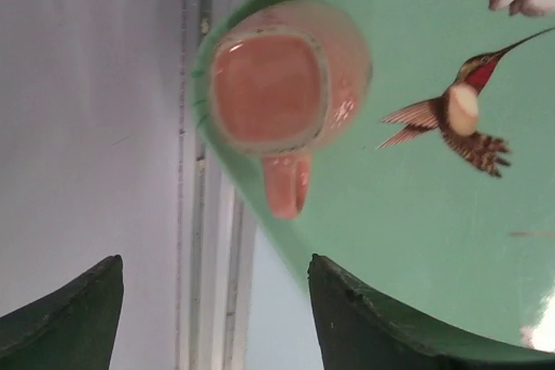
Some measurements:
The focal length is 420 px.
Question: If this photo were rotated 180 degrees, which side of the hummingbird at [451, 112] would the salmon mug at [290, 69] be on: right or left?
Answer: Right

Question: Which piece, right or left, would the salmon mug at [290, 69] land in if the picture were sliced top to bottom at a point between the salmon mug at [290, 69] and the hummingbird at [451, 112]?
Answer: Left

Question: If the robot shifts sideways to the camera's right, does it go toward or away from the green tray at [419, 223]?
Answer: Toward

